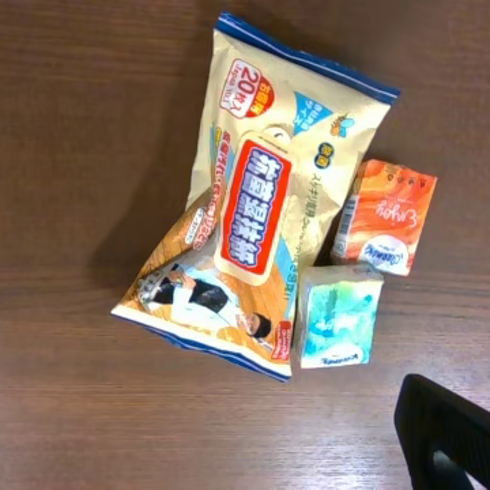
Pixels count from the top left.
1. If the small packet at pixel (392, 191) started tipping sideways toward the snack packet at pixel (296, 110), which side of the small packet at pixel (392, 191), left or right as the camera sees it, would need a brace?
Left
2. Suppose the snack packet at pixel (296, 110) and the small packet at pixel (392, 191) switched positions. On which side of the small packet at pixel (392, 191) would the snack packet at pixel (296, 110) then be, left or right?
Right
